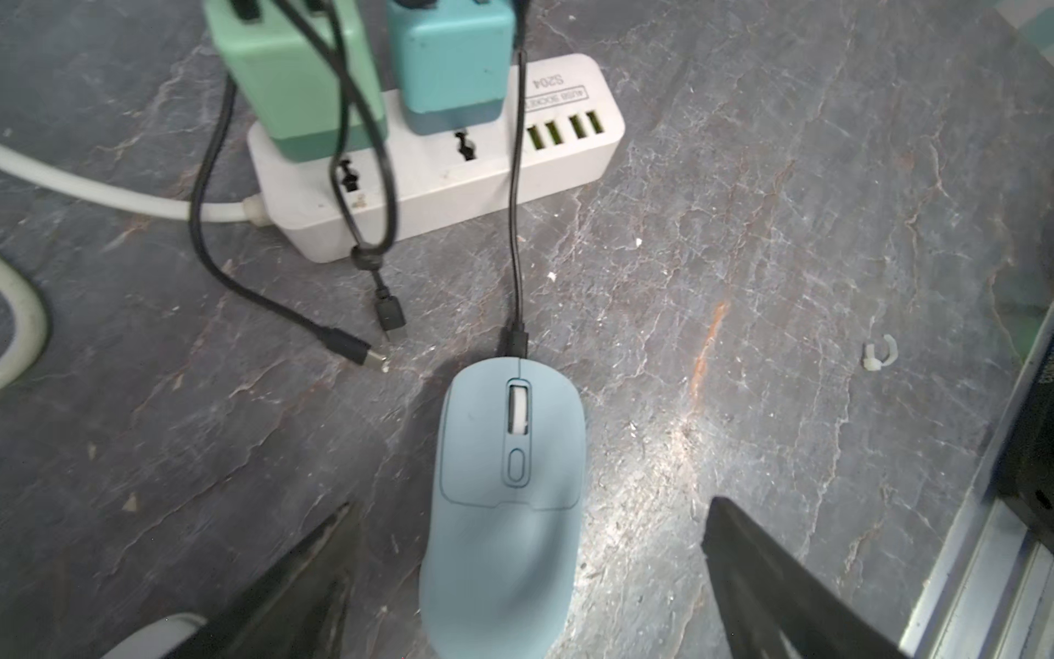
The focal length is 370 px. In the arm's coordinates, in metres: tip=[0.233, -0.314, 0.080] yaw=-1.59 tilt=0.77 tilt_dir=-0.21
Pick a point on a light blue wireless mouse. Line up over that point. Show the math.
Light blue wireless mouse: at (508, 484)
Spot straight below the gripper: (513, 502)
Gap right in the image ≈ -0.002 m
Gap up in the image ≈ 0.005 m
Image right, in the arm's axes = (cos(yaw), sin(yaw)) = (cos(-1.59), sin(-1.59)) = (-0.019, -1.000)
Image up, in the arm's axes = (-sin(yaw), cos(yaw)) = (1.000, -0.019)
Move = gap right × image right + gap up × image up = -0.002 × (-0.019, -1.000) + 0.005 × (1.000, -0.019) = (0.005, 0.002) m
New position = tip + move = (0.233, -0.314) + (0.005, 0.002) = (0.238, -0.312) m
Length of the move = √(0.005² + 0.002²) = 0.005 m
Lined up before the move (within 0.02 m)? 0.005 < 0.02, so yes
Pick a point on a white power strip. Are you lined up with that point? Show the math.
White power strip: at (434, 171)
Spot straight below the gripper: (513, 502)
Gap right in the image ≈ -0.034 m
Gap up in the image ≈ 0.119 m
Image right, in the arm's axes = (cos(yaw), sin(yaw)) = (cos(-1.59), sin(-1.59)) = (-0.019, -1.000)
Image up, in the arm's axes = (-sin(yaw), cos(yaw)) = (1.000, -0.019)
Move = gap right × image right + gap up × image up = -0.034 × (-0.019, -1.000) + 0.119 × (1.000, -0.019) = (0.120, 0.032) m
New position = tip + move = (0.233, -0.314) + (0.120, 0.032) = (0.353, -0.282) m
Length of the move = √(0.120² + 0.032²) = 0.124 m
Lined up (within 0.02 m)? 0.124 ≥ 0.02, so no
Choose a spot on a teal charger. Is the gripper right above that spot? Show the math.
Teal charger: at (450, 57)
Spot straight below the gripper: (513, 502)
Gap right in the image ≈ -0.028 m
Gap up in the image ≈ 0.136 m
Image right, in the arm's axes = (cos(yaw), sin(yaw)) = (cos(-1.59), sin(-1.59)) = (-0.019, -1.000)
Image up, in the arm's axes = (-sin(yaw), cos(yaw)) = (1.000, -0.019)
Move = gap right × image right + gap up × image up = -0.028 × (-0.019, -1.000) + 0.136 × (1.000, -0.019) = (0.137, 0.025) m
New position = tip + move = (0.233, -0.314) + (0.137, 0.025) = (0.370, -0.289) m
Length of the move = √(0.137² + 0.025²) = 0.139 m
Lined up (within 0.02 m)? 0.139 ≥ 0.02, so no
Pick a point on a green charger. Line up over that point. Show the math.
Green charger: at (286, 74)
Spot straight below the gripper: (513, 502)
Gap right in the image ≈ -0.075 m
Gap up in the image ≈ 0.119 m
Image right, in the arm's axes = (cos(yaw), sin(yaw)) = (cos(-1.59), sin(-1.59)) = (-0.019, -1.000)
Image up, in the arm's axes = (-sin(yaw), cos(yaw)) = (1.000, -0.019)
Move = gap right × image right + gap up × image up = -0.075 × (-0.019, -1.000) + 0.119 × (1.000, -0.019) = (0.120, 0.073) m
New position = tip + move = (0.233, -0.314) + (0.120, 0.073) = (0.353, -0.241) m
Length of the move = √(0.120² + 0.073²) = 0.140 m
Lined up before the move (within 0.02 m)? 0.140 ≥ 0.02, so no
